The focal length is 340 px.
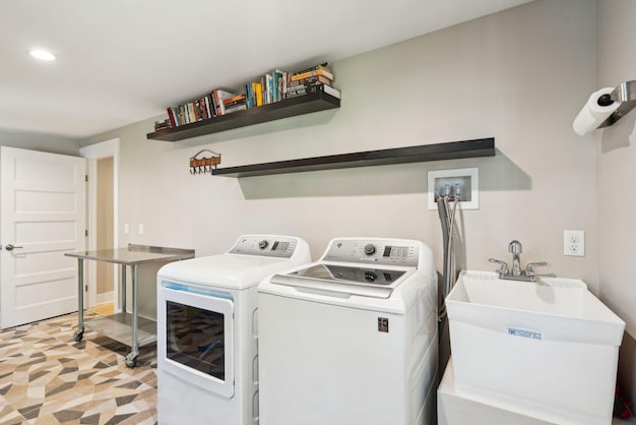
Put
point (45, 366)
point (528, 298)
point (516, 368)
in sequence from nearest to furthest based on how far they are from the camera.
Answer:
1. point (516, 368)
2. point (528, 298)
3. point (45, 366)

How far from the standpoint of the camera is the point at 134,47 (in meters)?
2.07

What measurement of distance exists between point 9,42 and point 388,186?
2.37m

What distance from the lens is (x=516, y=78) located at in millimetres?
1715

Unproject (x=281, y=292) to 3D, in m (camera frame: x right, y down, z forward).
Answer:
(-0.15, 0.34, 1.45)

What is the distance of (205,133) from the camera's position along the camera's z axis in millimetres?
2978

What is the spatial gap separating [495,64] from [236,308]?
1.79 metres

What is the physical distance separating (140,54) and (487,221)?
230cm

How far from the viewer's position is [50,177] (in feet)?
13.4

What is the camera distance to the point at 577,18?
158 cm

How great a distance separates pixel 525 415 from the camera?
3.81ft

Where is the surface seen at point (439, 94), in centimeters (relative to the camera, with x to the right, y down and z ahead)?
(68, -67, 192)

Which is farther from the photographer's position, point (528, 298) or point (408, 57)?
point (408, 57)

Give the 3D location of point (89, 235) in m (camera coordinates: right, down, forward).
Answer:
(-3.01, 0.30, 4.50)

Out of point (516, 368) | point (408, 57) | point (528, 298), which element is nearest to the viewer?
point (516, 368)

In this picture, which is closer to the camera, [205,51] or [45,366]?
[205,51]

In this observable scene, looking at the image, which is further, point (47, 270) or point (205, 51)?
point (47, 270)

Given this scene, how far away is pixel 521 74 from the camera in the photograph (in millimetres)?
1703

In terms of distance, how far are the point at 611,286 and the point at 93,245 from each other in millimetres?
5253

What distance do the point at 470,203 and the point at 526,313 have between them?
2.63ft

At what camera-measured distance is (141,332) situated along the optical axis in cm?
303

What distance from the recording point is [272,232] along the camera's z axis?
257 cm

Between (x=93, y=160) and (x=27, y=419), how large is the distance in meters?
3.35
